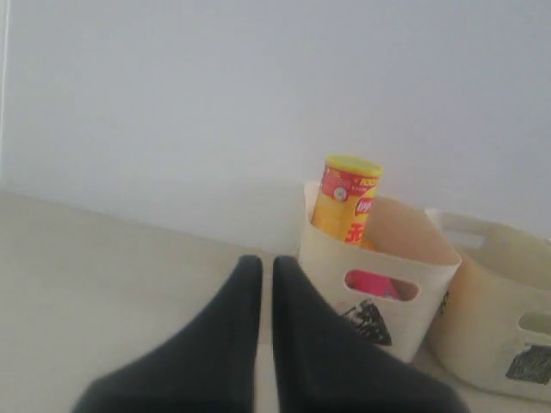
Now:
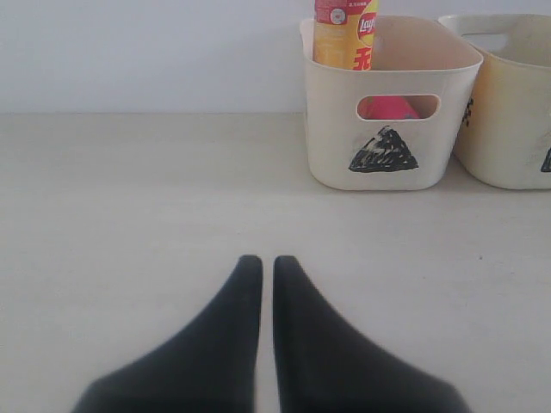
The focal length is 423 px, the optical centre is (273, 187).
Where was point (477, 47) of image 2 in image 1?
[457, 249]
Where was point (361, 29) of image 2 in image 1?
[358, 208]
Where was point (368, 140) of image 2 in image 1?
[350, 308]
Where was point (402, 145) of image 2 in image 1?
[380, 321]
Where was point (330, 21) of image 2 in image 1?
[332, 196]
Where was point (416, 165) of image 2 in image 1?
[390, 343]
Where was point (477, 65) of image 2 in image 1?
[456, 266]
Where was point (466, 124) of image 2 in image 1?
[440, 313]
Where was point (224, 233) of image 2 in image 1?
hidden
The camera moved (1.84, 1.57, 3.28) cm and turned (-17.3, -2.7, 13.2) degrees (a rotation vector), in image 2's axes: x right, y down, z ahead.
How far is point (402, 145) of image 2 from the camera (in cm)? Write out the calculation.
Match in image 1: (380, 321)
Lens distortion: small
Without the rotation = (380, 321) rotated by (17.3, 2.7, -13.2) degrees = (410, 162)
Shift in y = 162 - 145 = 17 px
Pixels from centre = 162 - 187 = -25 px
Depth = (focal length * move down - pixels from centre * move ahead) / shift = (423 * 1.57 - (-25) * 3.28) / 17 = (664.11 - (-82)) / 17 = 746.11 / 17 = 43.9 cm
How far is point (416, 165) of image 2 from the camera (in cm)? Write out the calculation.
Match in image 1: (390, 343)
Lens distortion: small
Without the rotation = (390, 343) rotated by (17.3, 2.7, -13.2) degrees = (422, 180)
Shift in y = 180 - 165 = 15 px
Pixels from centre = 180 - 187 = -7 px
Depth = (focal length * move down - pixels from centre * move ahead) / shift = (423 * 1.57 - (-7) * 3.28) / 15 = (664.11 - (-22.96)) / 15 = 687.07 / 15 = 45.8 cm
